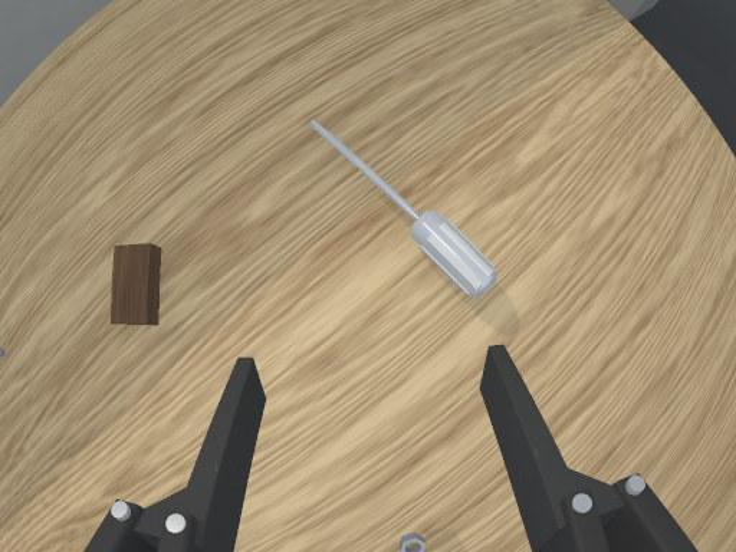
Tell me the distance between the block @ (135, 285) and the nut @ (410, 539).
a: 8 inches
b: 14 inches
a
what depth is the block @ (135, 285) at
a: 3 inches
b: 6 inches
b
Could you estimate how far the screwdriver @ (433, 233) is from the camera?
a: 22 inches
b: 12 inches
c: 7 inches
c
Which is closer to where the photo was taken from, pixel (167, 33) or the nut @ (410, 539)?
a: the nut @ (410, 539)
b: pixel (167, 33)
a
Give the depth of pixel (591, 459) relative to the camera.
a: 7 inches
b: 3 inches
a
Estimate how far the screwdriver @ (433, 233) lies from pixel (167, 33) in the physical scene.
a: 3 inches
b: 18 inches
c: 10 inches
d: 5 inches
c
